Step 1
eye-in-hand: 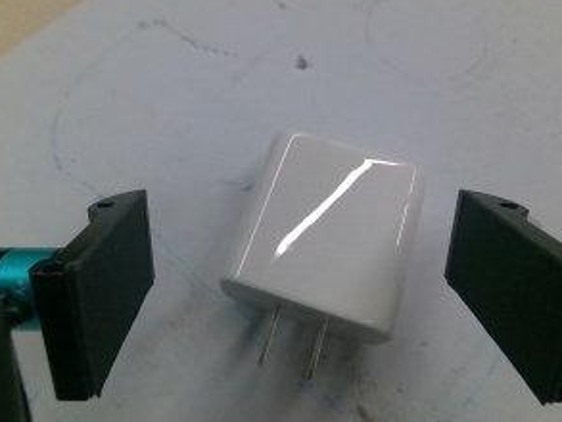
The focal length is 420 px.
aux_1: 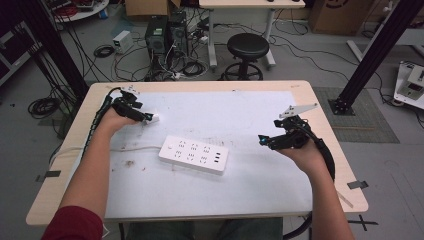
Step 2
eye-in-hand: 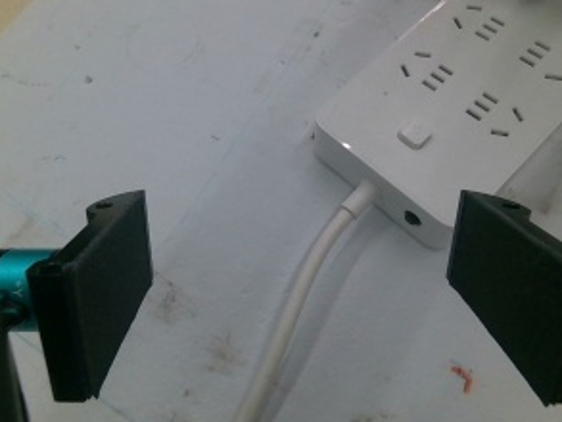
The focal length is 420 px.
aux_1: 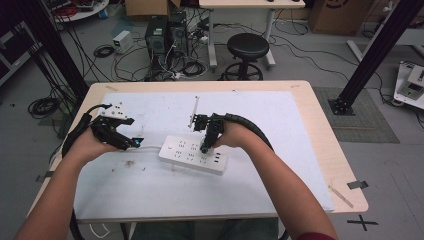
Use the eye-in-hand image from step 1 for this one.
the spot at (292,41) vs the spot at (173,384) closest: The spot at (173,384).
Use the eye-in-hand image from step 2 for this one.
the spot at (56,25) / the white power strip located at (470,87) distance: 276 mm.
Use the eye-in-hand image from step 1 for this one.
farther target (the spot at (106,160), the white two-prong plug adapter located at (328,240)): The spot at (106,160).
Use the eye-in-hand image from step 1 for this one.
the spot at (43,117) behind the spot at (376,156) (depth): 30 mm.
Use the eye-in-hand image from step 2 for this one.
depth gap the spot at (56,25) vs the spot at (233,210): 71 mm.
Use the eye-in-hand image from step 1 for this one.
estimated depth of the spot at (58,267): 68 mm.
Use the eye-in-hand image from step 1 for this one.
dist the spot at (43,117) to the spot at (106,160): 33 mm.
